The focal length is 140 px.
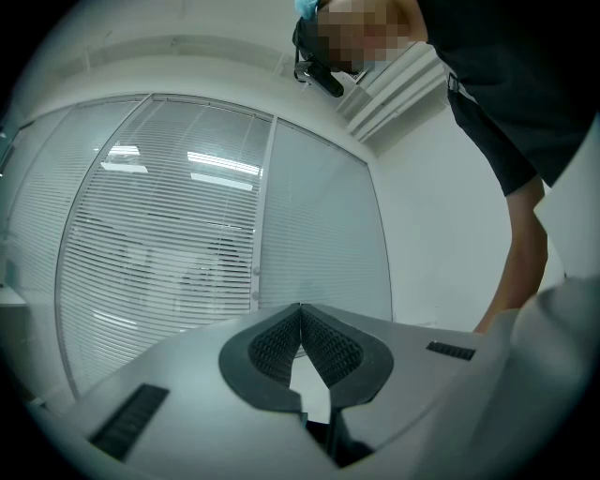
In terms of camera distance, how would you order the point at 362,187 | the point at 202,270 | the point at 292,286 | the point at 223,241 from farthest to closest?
the point at 362,187 → the point at 292,286 → the point at 223,241 → the point at 202,270

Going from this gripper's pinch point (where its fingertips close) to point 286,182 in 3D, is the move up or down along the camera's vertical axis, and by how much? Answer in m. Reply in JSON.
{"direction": "up", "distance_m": 0.417}

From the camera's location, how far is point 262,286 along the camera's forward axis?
63.4 cm

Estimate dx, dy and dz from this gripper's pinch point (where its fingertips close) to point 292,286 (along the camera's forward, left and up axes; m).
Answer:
(0.590, 0.051, -0.187)

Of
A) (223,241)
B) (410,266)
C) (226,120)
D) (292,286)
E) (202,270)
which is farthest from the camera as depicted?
(410,266)

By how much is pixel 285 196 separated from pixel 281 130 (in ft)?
2.158

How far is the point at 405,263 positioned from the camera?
1080 mm

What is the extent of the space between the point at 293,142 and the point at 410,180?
118.4cm

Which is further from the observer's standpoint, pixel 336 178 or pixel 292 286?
pixel 336 178

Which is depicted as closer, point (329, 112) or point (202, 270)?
point (202, 270)

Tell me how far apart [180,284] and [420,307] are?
155.6 cm

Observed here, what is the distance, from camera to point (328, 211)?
3.137 ft

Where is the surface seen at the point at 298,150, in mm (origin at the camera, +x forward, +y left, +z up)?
(998, 22, 699)

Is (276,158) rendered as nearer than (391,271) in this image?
Yes

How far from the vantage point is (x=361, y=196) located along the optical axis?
121.0 cm

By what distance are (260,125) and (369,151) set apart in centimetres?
148.6

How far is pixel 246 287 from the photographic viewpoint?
59.7 cm

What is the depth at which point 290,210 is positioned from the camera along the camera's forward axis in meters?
0.814

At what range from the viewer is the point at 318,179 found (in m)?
1.001

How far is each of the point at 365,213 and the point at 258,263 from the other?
985 mm

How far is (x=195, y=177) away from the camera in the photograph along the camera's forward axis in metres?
0.603

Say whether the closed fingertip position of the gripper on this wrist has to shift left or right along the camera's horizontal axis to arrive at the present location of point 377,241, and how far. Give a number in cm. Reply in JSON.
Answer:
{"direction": "right", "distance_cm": 65.2}

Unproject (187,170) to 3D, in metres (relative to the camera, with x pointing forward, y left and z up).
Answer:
(0.586, 0.609, 0.370)

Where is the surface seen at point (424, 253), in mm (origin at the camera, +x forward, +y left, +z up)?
(956, -1022, -118)

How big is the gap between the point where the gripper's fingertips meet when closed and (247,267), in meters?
0.580

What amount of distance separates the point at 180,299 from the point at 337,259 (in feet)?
2.792

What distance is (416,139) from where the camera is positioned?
3.605 feet
